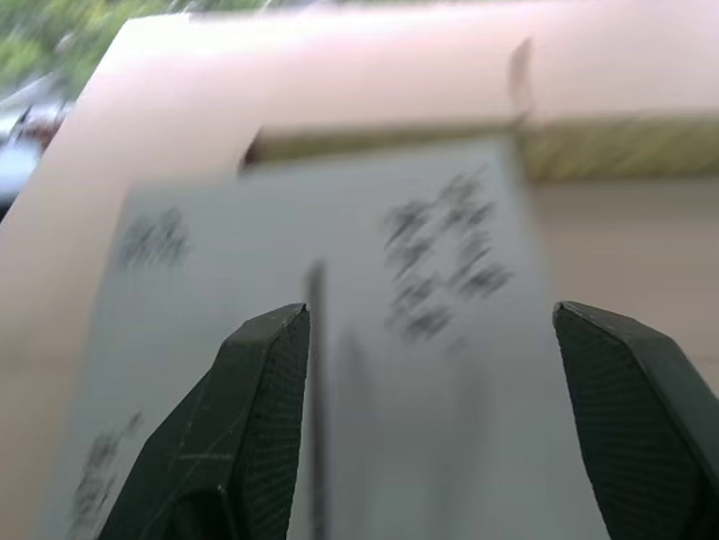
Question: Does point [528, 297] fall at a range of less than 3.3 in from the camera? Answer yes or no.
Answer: No.

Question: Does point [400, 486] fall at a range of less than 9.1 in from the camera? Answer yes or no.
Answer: Yes.

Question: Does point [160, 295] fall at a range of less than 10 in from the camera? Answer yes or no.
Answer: Yes.

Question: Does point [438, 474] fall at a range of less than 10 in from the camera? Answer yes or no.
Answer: Yes.

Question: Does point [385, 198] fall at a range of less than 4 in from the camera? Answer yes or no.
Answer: No.

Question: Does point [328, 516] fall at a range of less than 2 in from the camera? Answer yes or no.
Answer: No.

